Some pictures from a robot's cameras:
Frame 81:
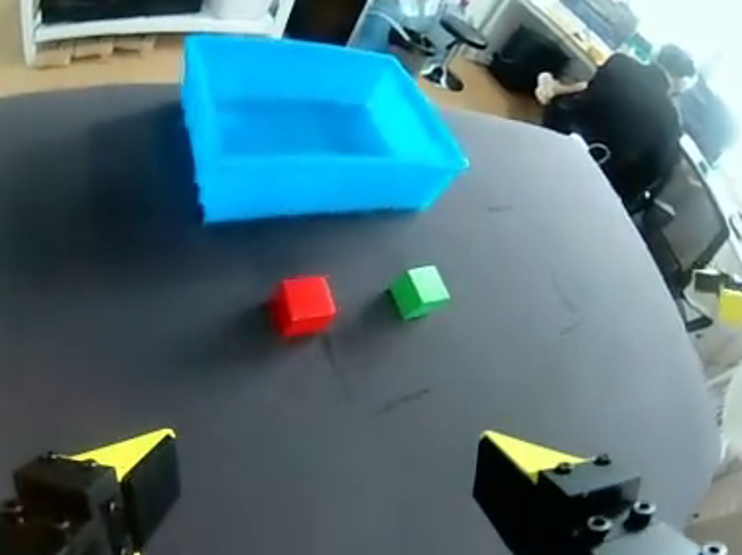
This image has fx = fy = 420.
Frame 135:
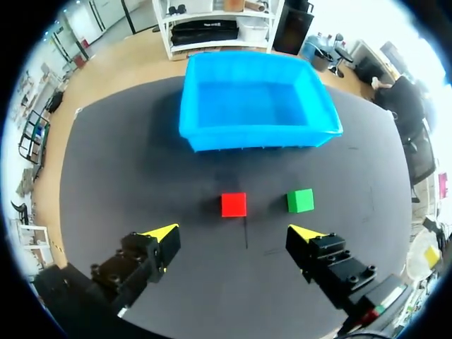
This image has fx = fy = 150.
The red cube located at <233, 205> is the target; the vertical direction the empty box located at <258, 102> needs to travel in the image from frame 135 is down.
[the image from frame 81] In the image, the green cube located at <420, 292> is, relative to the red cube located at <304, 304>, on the right.
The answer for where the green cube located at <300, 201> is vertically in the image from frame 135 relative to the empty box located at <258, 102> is down.
